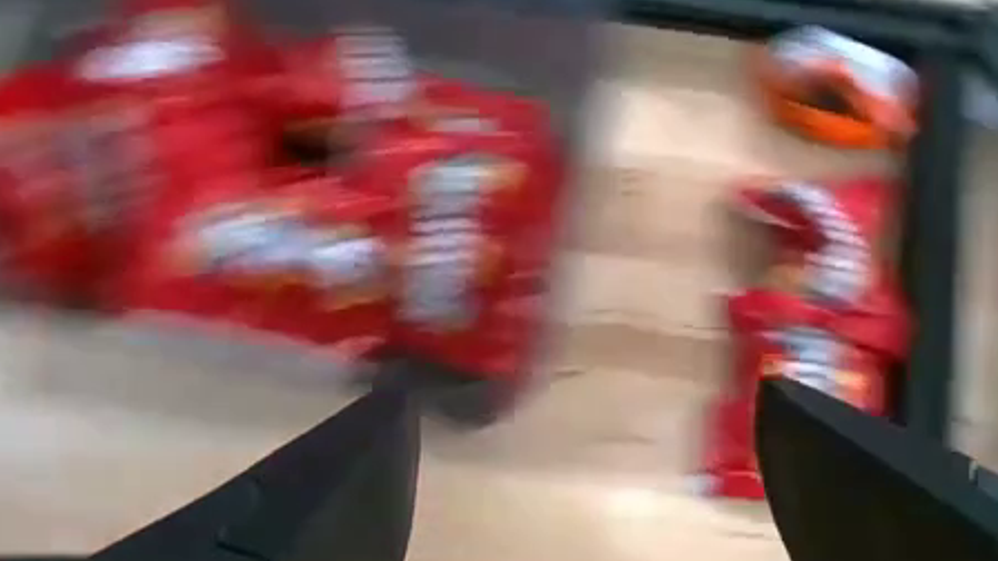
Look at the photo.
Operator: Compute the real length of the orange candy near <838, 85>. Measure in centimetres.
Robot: 6.3 centimetres.
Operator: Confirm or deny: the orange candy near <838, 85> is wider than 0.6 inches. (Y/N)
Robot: Y.
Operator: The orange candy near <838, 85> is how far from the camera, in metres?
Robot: 0.276 metres.
